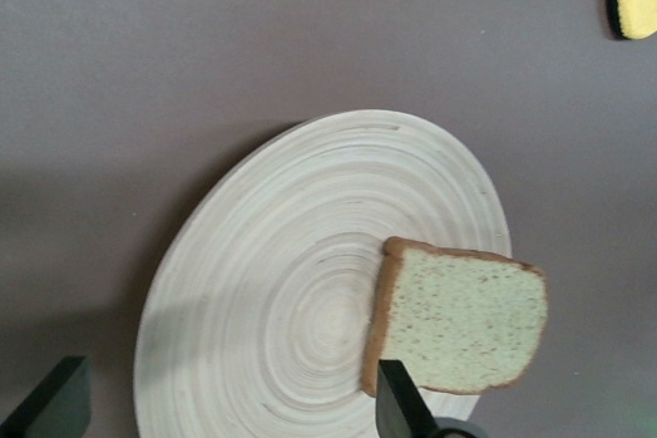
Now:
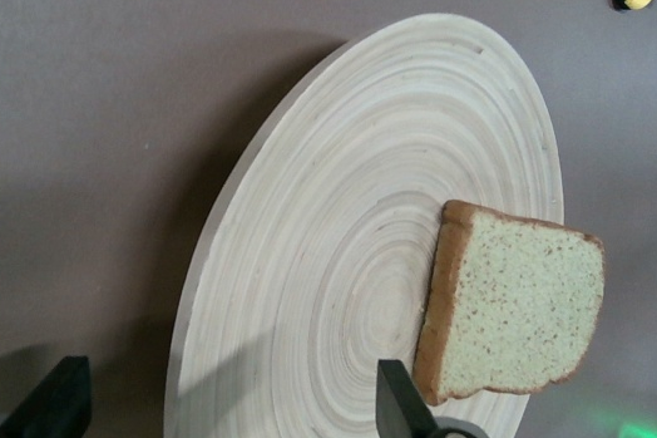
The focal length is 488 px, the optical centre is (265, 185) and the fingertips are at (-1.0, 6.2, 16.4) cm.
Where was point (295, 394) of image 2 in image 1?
[247, 380]
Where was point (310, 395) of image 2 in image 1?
[261, 381]
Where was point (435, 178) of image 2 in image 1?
[374, 221]
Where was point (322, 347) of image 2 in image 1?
[271, 347]
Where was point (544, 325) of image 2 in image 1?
[481, 340]
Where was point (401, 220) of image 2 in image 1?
[342, 254]
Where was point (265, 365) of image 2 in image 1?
[217, 359]
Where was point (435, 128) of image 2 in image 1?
[367, 185]
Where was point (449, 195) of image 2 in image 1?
[391, 232]
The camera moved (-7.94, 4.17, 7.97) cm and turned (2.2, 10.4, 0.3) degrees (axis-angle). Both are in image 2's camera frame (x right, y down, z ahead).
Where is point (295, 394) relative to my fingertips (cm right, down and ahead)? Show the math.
Match in image 1: (247, 380)
Lens distortion: small
Without the rotation = (247, 380) rotated by (-2.2, -10.4, -0.3) degrees = (157, 407)
Disparity in x = 157 − 295 = -138 px
Pixels from centre = 157 − 265 = -108 px
Depth = (focal length × move right − pixels from centre × move ahead) ÷ disparity = (488 × (-7.94) − (-108) × 7.97) ÷ (-138) = (-3874.72 − (-860.76)) ÷ (-138) = -3013.96 ÷ (-138) = 21.8 cm
Right of the camera = (x − centre x) × depth ÷ focal length = (295 − 265) × 21.8 ÷ 488 = 1.3 cm
Down from the camera = (y − centre y) × depth ÷ focal length = (394 − 185) × 21.8 ÷ 488 = 9.3 cm
Offset = (right, down, depth) − fingertips = (1.3, 9.3, 21.8) − (-1.0, 6.2, 16.4) = (2.3, 3.1, 5.4) cm
Between the fingers? no
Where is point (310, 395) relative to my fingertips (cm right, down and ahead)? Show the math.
Match in image 1: (261, 381)
Lens distortion: small
Without the rotation = (261, 381) rotated by (-2.2, -10.4, -0.3) degrees = (172, 407)
Disparity in x = 172 − 310 = -138 px
Pixels from centre = 172 − 265 = -93 px
Depth = (focal length × move right − pixels from centre × move ahead) ÷ disparity = (488 × (-7.94) − (-93) × 7.97) ÷ (-138) = (-3874.72 − (-741.21)) ÷ (-138) = -3133.51 ÷ (-138) = 22.7 cm
Right of the camera = (x − centre x) × depth ÷ focal length = (310 − 265) × 22.7 ÷ 488 = 2.1 cm
Down from the camera = (y − centre y) × depth ÷ focal length = (395 − 185) × 22.7 ÷ 488 = 9.8 cm
Offset = (right, down, depth) − fingertips = (2.1, 9.8, 22.7) − (-1.0, 6.2, 16.4) = (3.1, 3.6, 6.3) cm
Between the fingers? no
